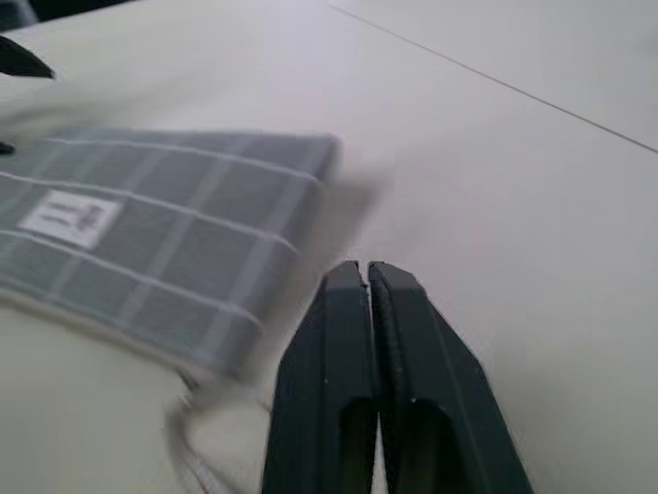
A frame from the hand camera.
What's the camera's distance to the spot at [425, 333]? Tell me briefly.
The estimated depth of the spot at [425, 333] from the camera is 6.7 cm.
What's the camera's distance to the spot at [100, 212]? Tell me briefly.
The estimated depth of the spot at [100, 212] from the camera is 20.1 cm.
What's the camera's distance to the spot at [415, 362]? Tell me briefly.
The estimated depth of the spot at [415, 362] from the camera is 6.2 cm.
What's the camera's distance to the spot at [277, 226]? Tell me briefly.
The estimated depth of the spot at [277, 226] from the camera is 18.1 cm.
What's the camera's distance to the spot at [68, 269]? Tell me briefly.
The estimated depth of the spot at [68, 269] from the camera is 18.5 cm.
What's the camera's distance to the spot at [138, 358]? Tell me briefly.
The estimated depth of the spot at [138, 358] from the camera is 15.6 cm.
